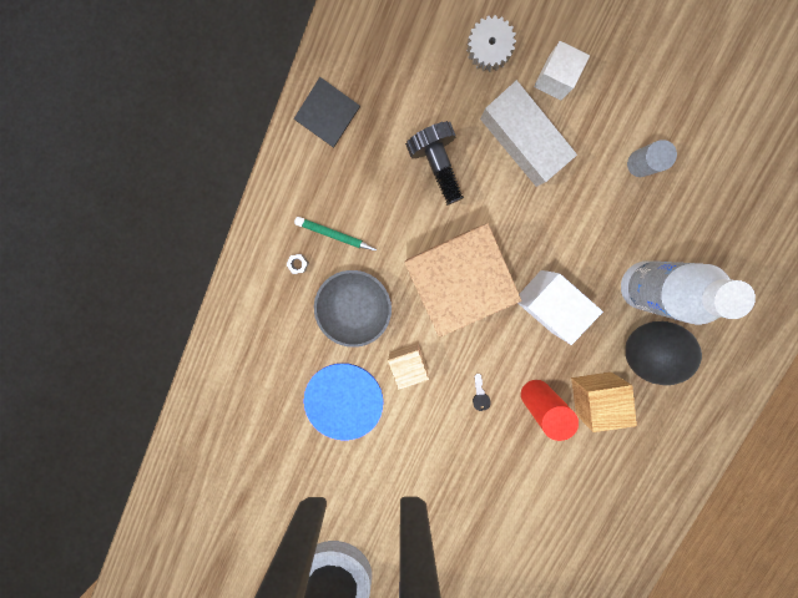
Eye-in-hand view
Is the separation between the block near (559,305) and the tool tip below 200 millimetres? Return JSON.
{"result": false}
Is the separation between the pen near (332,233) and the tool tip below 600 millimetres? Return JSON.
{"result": true}
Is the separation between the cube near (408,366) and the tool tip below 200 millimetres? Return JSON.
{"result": false}
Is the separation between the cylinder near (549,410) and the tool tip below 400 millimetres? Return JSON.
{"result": true}
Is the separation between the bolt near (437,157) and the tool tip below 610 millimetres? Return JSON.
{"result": true}
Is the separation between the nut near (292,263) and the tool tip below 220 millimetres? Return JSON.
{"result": false}
